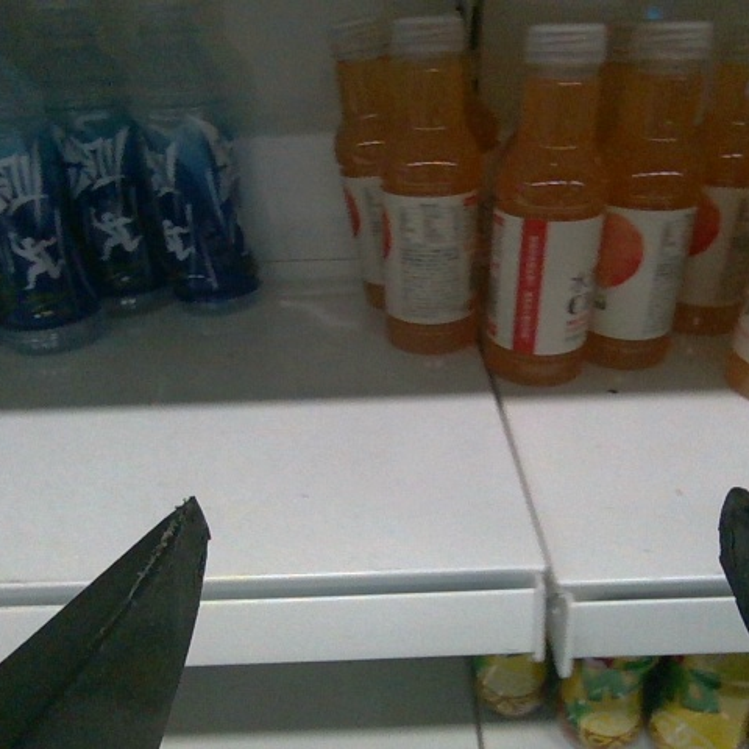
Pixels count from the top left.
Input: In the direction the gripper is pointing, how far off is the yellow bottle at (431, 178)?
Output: Approximately 12.2 in.
